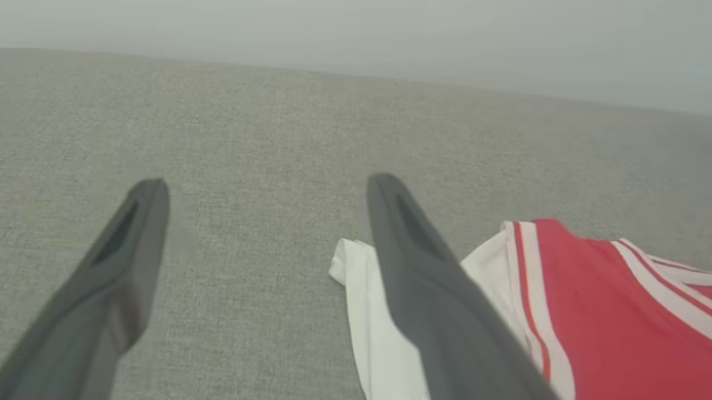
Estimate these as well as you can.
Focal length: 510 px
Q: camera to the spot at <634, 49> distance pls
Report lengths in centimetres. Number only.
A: 67.2
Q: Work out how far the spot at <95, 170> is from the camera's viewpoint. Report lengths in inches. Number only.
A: 12.4
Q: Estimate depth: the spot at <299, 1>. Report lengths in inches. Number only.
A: 23.6
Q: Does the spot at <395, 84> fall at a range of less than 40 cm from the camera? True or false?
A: False
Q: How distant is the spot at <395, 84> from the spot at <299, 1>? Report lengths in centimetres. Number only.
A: 21.0
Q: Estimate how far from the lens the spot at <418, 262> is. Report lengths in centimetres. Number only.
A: 8.3
